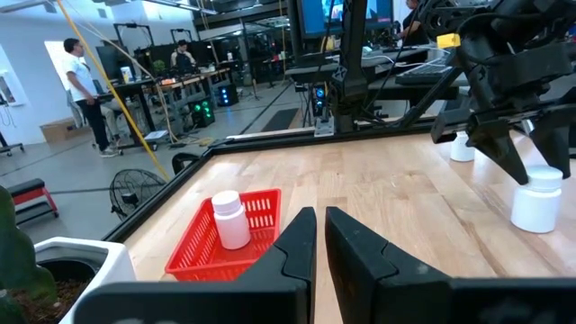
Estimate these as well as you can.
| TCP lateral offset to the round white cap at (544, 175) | 26.2 cm right |
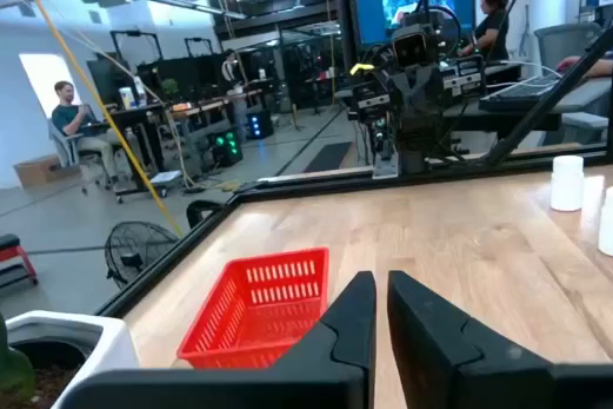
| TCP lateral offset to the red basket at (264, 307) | 9.5 cm left |
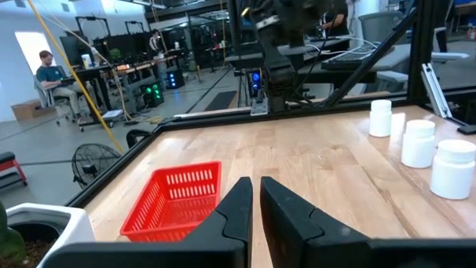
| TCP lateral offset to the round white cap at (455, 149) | 26.5 cm right |
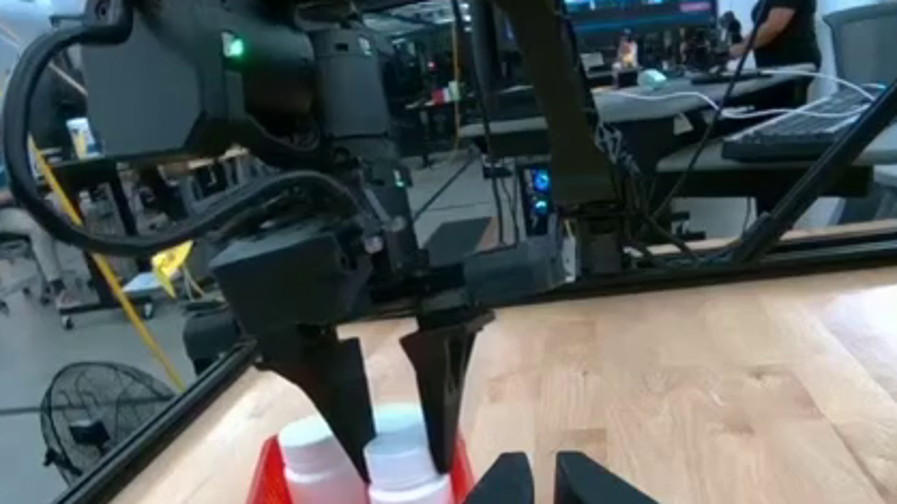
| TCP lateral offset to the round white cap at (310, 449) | 9.5 cm left |
